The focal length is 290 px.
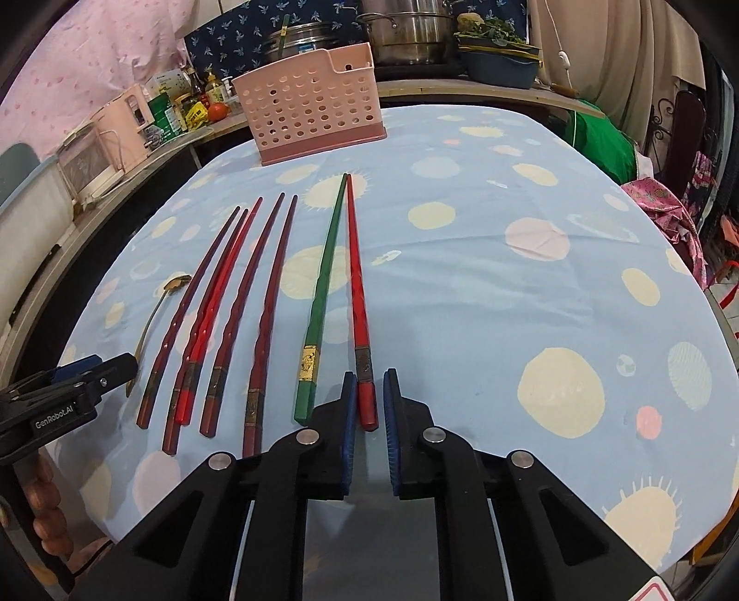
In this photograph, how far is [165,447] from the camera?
0.382 feet

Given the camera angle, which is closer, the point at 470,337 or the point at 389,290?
the point at 470,337

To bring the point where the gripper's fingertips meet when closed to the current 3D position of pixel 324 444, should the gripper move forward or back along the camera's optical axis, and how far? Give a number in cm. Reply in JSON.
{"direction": "back", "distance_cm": 5.3}

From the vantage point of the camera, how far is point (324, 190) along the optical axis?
25.8cm

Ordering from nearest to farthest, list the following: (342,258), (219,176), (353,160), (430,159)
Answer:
(342,258) → (430,159) → (353,160) → (219,176)

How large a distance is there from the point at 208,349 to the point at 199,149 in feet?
2.622

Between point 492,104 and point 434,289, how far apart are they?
64.7 cm

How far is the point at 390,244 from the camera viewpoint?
189 millimetres

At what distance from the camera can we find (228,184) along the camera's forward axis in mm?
340

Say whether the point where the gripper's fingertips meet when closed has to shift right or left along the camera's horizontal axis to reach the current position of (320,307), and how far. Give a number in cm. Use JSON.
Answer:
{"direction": "left", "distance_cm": 3.0}

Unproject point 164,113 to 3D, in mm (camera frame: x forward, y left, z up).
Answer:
(561, 660, 630)

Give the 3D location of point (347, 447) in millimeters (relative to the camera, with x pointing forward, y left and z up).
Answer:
(76, 7, -40)

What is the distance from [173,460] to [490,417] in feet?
0.541

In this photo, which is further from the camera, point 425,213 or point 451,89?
point 451,89

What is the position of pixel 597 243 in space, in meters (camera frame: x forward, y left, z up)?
(0.159, -0.167, 0.050)

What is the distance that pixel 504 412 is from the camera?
0.359ft

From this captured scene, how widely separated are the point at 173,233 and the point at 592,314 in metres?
0.417

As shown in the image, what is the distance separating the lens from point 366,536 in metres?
0.087

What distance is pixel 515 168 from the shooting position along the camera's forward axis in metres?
0.238

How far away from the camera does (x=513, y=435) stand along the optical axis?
10.2cm

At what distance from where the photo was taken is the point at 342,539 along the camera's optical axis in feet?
0.284

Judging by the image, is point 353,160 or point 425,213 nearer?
point 425,213

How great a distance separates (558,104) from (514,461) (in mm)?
779

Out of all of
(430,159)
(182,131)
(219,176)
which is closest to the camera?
(430,159)

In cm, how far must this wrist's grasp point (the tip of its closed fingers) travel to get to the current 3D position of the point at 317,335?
4.3

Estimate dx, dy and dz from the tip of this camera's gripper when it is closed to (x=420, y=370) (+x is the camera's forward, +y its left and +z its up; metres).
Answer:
(0.001, -0.021, 0.009)

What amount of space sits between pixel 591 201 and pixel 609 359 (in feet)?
0.558
